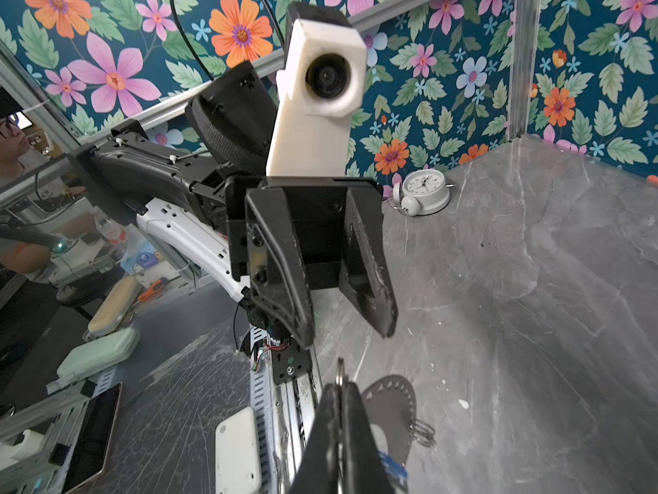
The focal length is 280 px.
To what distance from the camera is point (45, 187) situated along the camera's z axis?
0.64m

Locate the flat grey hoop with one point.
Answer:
(391,397)

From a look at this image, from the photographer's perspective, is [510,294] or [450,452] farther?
[510,294]

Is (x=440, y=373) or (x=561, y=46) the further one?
(x=561, y=46)

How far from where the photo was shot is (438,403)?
1.287 ft

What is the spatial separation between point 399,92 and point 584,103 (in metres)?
0.41

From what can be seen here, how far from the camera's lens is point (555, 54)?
0.61 metres

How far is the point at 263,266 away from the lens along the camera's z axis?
0.15 m

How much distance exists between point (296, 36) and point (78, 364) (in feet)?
2.74

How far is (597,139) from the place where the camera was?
0.60 metres

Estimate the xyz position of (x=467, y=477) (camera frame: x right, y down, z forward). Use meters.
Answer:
(0.165, 0.257, 0.331)

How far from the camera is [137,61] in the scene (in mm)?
540

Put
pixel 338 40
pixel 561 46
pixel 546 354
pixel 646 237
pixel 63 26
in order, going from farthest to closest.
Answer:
pixel 561 46, pixel 63 26, pixel 646 237, pixel 546 354, pixel 338 40

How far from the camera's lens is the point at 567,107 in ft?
2.08

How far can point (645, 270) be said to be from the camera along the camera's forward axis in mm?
408

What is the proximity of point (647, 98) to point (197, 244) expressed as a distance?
83.8 centimetres

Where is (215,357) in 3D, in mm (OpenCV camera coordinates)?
(-229, 211, 582)

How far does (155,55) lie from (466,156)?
81.4 centimetres
